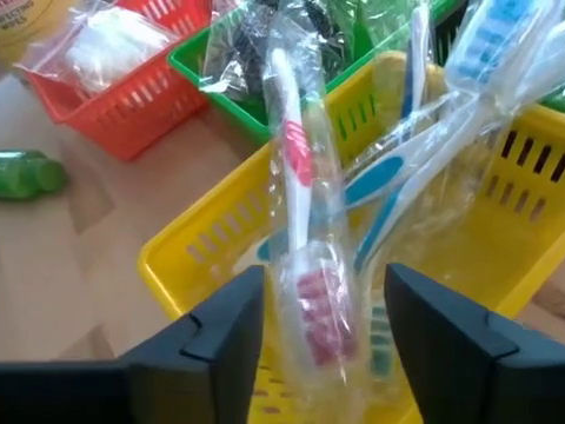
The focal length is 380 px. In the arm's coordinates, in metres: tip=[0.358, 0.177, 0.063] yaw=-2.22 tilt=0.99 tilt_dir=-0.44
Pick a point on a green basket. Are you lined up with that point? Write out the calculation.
Green basket: pixel (241, 110)
Going straight down, the gripper lands at: (343, 296)
Error right in the image ≈ -0.043 m
Error up in the image ≈ 0.102 m
Image right, in the arm's axes = (cos(yaw), sin(yaw)) = (cos(-2.22), sin(-2.22)) = (-0.605, -0.797)
Image up, in the arm's axes = (-sin(yaw), cos(yaw)) = (0.797, -0.605)
Move = error right * image right + error up * image up = -0.043 * (-0.605, -0.797) + 0.102 * (0.797, -0.605) = (0.107, -0.027) m
Target = tip + move = (0.358, 0.177) + (0.107, -0.027) = (0.465, 0.150) m
Distance to move = sqrt(0.107^2 + (-0.027)^2) = 0.110 m
Lined up (within 0.02 m)? 0.110 >= 0.02, so no
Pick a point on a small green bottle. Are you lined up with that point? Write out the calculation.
Small green bottle: pixel (2, 174)
Going straight down, the gripper lands at: (343, 296)
Error right in the image ≈ -0.244 m
Error up in the image ≈ 0.128 m
Image right, in the arm's axes = (cos(yaw), sin(yaw)) = (cos(-2.22), sin(-2.22)) = (-0.605, -0.797)
Image up, in the arm's axes = (-sin(yaw), cos(yaw)) = (0.797, -0.605)
Move = error right * image right + error up * image up = -0.244 * (-0.605, -0.797) + 0.128 * (0.797, -0.605) = (0.250, 0.117) m
Target = tip + move = (0.358, 0.177) + (0.250, 0.117) = (0.608, 0.294) m
Distance to move = sqrt(0.250^2 + 0.117^2) = 0.276 m
Lined up (within 0.02 m)? 0.276 >= 0.02, so no
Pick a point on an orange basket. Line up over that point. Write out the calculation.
Orange basket: pixel (126, 117)
Going straight down, the gripper lands at: (343, 296)
Error right in the image ≈ -0.138 m
Error up in the image ≈ 0.146 m
Image right, in the arm's axes = (cos(yaw), sin(yaw)) = (cos(-2.22), sin(-2.22)) = (-0.605, -0.797)
Image up, in the arm's axes = (-sin(yaw), cos(yaw)) = (0.797, -0.605)
Move = error right * image right + error up * image up = -0.138 * (-0.605, -0.797) + 0.146 * (0.797, -0.605) = (0.200, 0.022) m
Target = tip + move = (0.358, 0.177) + (0.200, 0.022) = (0.558, 0.199) m
Distance to move = sqrt(0.200^2 + 0.022^2) = 0.201 m
Lined up before the move (within 0.02 m)? 0.201 >= 0.02, so no
